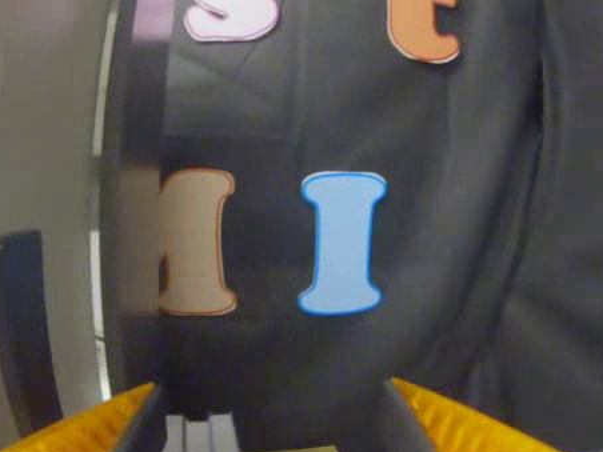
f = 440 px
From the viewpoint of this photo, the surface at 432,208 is 85.7 centimetres away.
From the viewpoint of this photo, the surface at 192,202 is 80.1 centimetres away.
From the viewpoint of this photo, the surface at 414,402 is 13.2 centimetres away.
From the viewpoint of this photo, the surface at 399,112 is 83.6 centimetres away.
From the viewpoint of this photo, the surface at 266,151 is 81.6 centimetres away.
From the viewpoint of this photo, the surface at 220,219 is 81.4 centimetres away.
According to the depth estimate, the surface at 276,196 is 82.7 centimetres from the camera.
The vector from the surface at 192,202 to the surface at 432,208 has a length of 48.5 centimetres.
